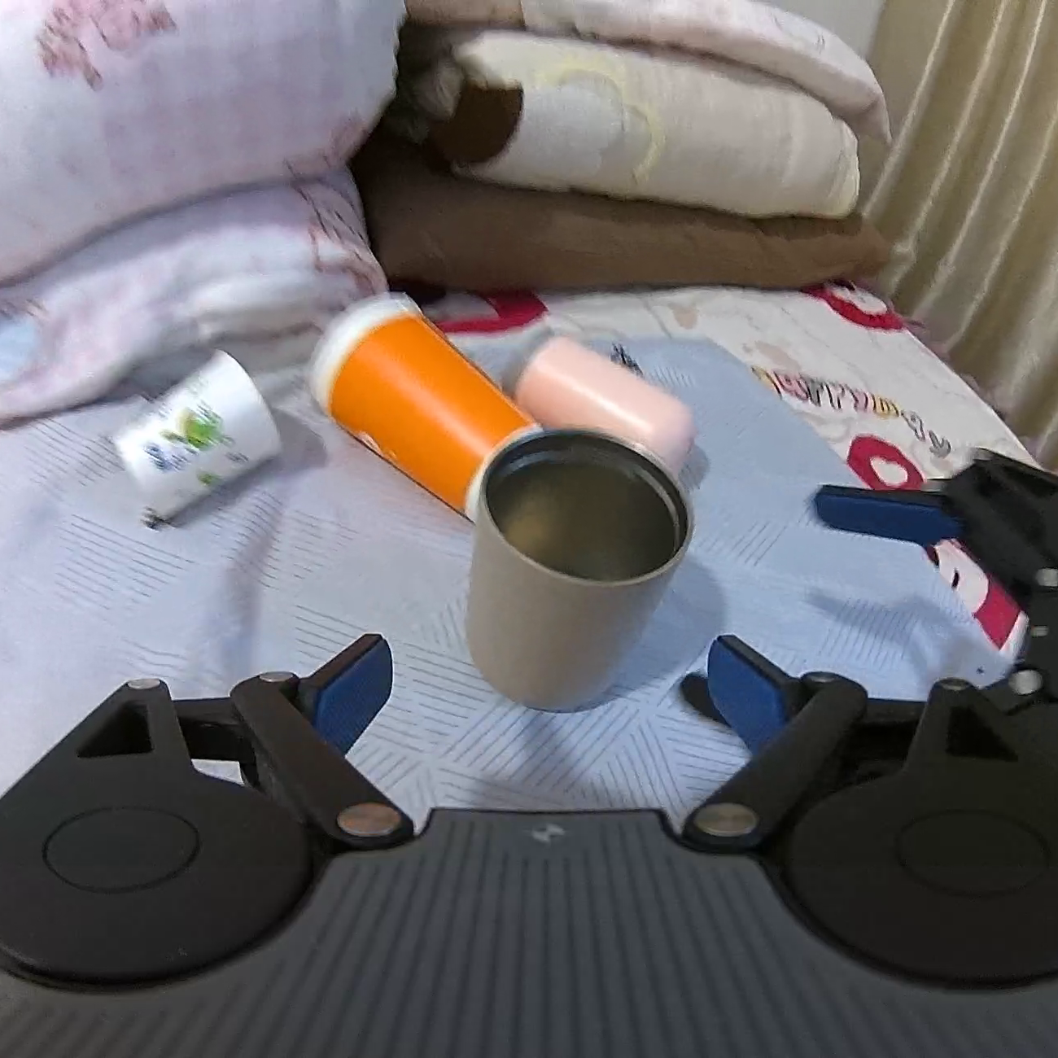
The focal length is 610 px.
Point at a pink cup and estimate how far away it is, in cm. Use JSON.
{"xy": [601, 404], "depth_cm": 34.1}
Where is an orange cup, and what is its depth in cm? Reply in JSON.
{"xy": [414, 407], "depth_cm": 30.3}
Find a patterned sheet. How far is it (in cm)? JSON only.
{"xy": [129, 620], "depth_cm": 24.3}
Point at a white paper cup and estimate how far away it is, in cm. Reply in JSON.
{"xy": [198, 436], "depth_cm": 27.1}
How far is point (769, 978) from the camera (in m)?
0.037
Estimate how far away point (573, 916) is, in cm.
4.7
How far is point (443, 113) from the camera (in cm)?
42.4
